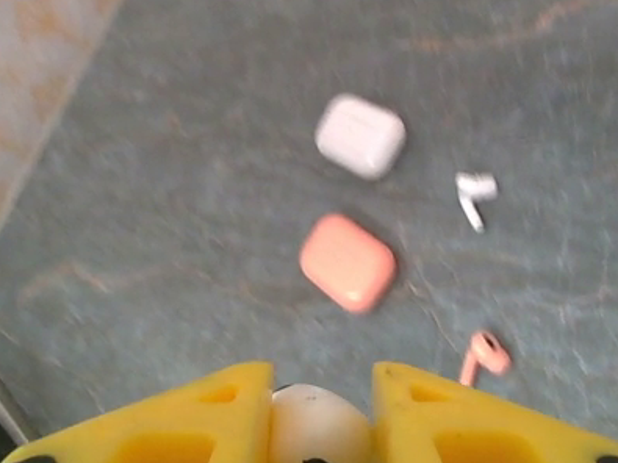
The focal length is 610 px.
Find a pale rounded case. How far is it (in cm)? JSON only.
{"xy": [362, 136], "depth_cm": 38.9}
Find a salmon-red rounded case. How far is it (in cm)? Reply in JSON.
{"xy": [346, 263], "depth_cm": 36.5}
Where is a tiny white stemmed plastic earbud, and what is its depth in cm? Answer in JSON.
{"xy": [321, 441], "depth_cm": 8.2}
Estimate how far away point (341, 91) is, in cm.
43.7
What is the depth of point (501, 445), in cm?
7.0
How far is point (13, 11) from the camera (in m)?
0.655
